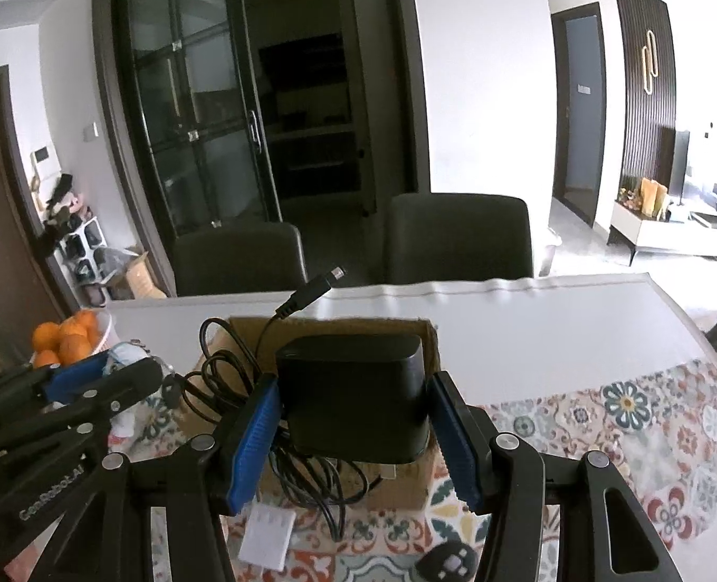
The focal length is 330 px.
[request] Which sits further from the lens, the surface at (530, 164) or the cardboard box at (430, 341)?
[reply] the surface at (530, 164)
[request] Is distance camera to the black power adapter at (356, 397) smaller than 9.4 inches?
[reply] yes
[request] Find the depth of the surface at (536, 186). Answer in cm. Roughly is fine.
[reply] 129 centimeters
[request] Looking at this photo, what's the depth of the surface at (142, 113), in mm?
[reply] 1236 millimeters
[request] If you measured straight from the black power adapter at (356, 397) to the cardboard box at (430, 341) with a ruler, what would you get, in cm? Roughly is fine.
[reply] 22 centimeters
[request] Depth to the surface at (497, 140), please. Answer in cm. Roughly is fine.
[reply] 119 centimeters
